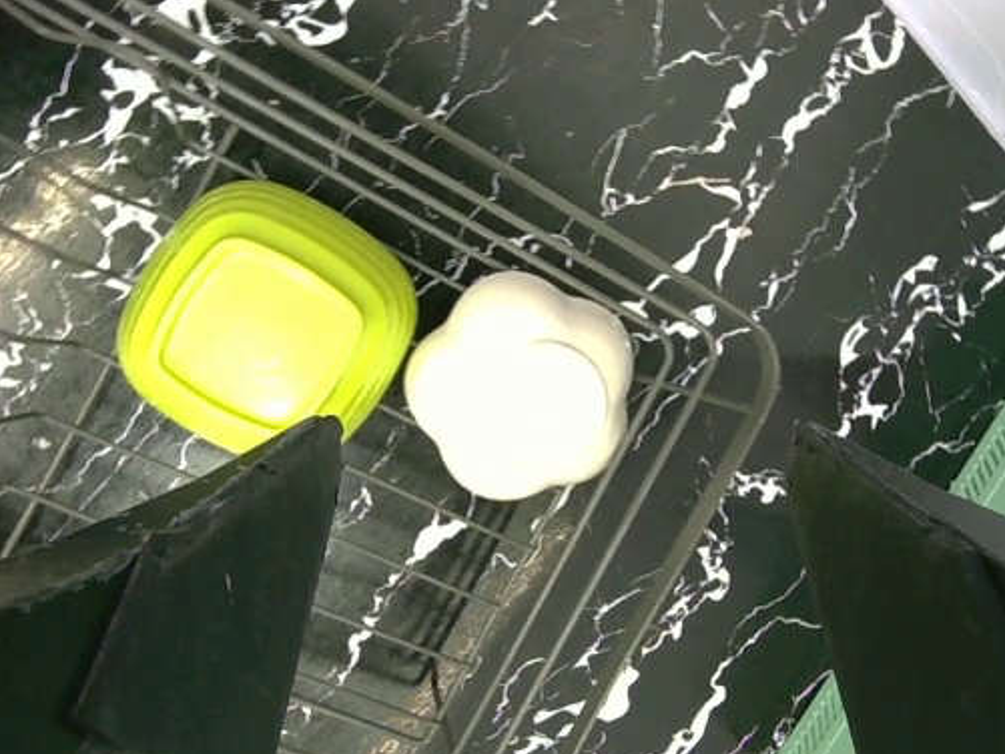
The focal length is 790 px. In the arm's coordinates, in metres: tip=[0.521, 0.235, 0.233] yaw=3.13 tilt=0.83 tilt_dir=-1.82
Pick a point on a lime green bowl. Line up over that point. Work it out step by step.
Lime green bowl: at (267, 317)
Spot straight below the gripper: (455, 363)
Error right in the picture ≈ -0.067 m
Error up in the picture ≈ 0.020 m
Picture right, in the arm's axes = (cos(yaw), sin(yaw)) = (cos(3.13), sin(3.13)) = (-1.000, 0.012)
Picture up, in the arm's axes = (-sin(yaw), cos(yaw)) = (-0.012, -1.000)
Move = error right × picture right + error up × picture up = -0.067 × (-1.000, 0.012) + 0.020 × (-0.012, -1.000) = (0.067, -0.021) m
Target = tip + move = (0.521, 0.235) + (0.067, -0.021) = (0.588, 0.214) m
Distance to move = √(0.067² + (-0.021)²) = 0.070 m
Already lined up (within 0.02 m)? 0.070 ≥ 0.02, so no
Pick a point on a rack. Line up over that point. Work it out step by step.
Rack: at (454, 594)
Spot straight below the gripper: (455, 363)
Error right in the picture ≈ 0.004 m
Error up in the picture ≈ -0.116 m
Picture right, in the arm's axes = (cos(yaw), sin(yaw)) = (cos(3.13), sin(3.13)) = (-1.000, 0.012)
Picture up, in the arm's axes = (-sin(yaw), cos(yaw)) = (-0.012, -1.000)
Move = error right × picture right + error up × picture up = 0.004 × (-1.000, 0.012) + (-0.116) × (-0.012, -1.000) = (-0.003, 0.116) m
Target = tip + move = (0.521, 0.235) + (-0.003, 0.116) = (0.518, 0.351) m
Distance to move = √((-0.003)² + 0.116²) = 0.116 m
Already lined up (within 0.02 m)? 0.116 ≥ 0.02, so no
